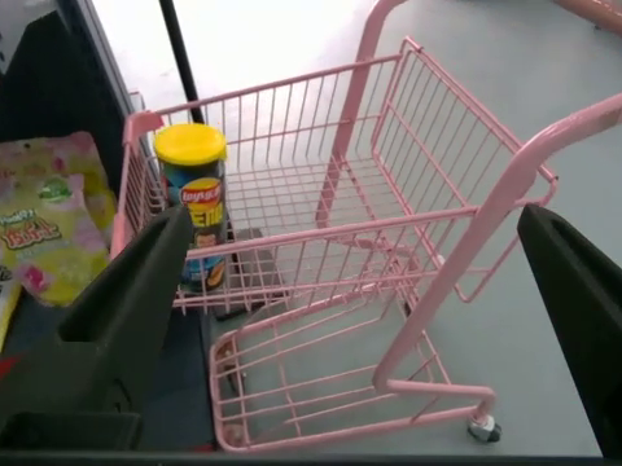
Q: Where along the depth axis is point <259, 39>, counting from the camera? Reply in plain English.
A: Point <259, 39> is at a depth of 257.1 centimeters.
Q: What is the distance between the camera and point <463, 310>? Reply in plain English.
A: From the lens, point <463, 310> is about 118.8 centimeters away.
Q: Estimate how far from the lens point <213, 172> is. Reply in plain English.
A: In camera coordinates, point <213, 172> has a depth of 42.6 centimeters.
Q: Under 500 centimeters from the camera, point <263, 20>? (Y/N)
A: Y
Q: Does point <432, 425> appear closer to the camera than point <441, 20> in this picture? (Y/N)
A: Y
